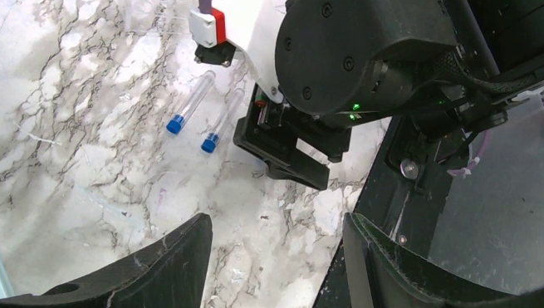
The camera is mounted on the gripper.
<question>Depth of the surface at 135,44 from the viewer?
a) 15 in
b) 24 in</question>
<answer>a</answer>
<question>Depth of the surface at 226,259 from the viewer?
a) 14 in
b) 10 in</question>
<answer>a</answer>
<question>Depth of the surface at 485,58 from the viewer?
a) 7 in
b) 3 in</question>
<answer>a</answer>
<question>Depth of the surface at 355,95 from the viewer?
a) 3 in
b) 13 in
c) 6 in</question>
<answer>c</answer>
